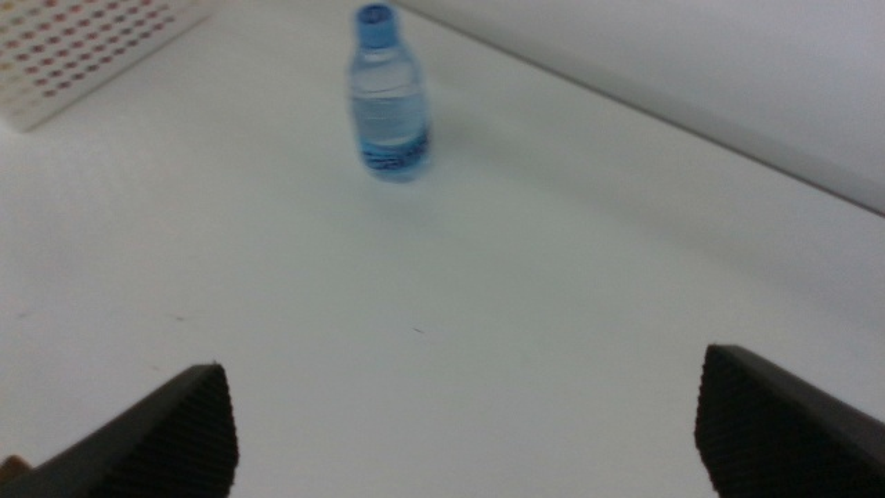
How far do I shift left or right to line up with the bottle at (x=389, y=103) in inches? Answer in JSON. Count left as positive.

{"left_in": 1.9}

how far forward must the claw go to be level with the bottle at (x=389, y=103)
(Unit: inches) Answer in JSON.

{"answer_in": 15.9}

